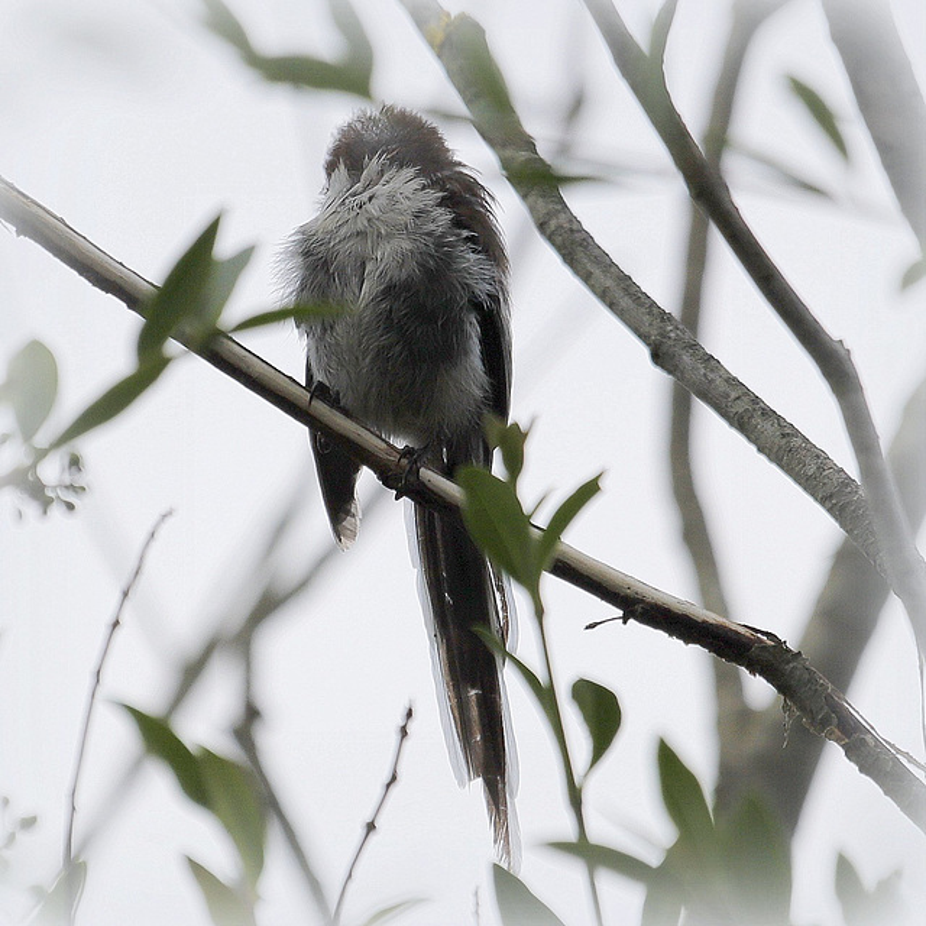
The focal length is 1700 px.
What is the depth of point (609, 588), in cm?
34.7
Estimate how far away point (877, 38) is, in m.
0.321
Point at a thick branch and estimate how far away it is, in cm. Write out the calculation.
Position in the image: (624, 291)
Edge pixels: (402, 0), (880, 569)
Span in the image = sqrt((880 - 402)^2 + (569 - 0)^2) = 743 px
True span ≈ 14.3 cm
Depth = focal length * true span / span in the image = 1700 * 14.3 / 743 = 32.7 cm
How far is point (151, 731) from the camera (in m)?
0.260
